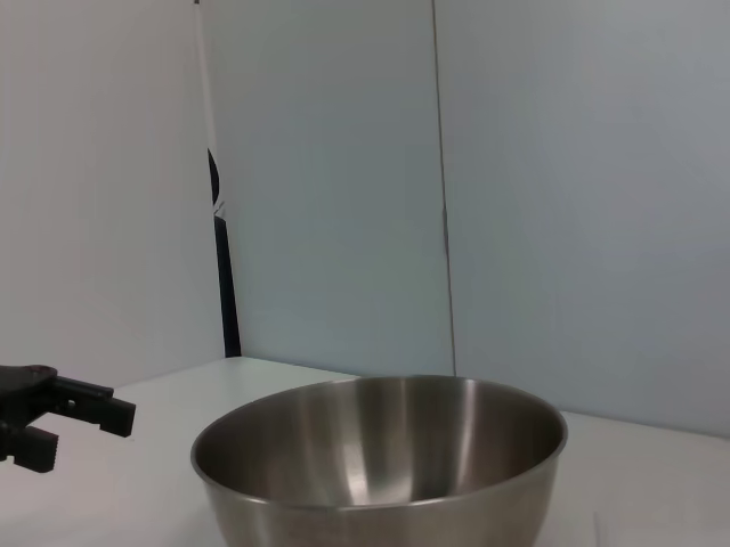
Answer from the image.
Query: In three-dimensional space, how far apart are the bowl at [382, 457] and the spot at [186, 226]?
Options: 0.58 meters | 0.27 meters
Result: 0.58 meters
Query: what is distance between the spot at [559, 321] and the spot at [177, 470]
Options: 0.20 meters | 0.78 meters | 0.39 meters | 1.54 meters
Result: 0.39 meters
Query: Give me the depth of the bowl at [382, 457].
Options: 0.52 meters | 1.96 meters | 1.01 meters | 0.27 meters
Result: 0.52 meters
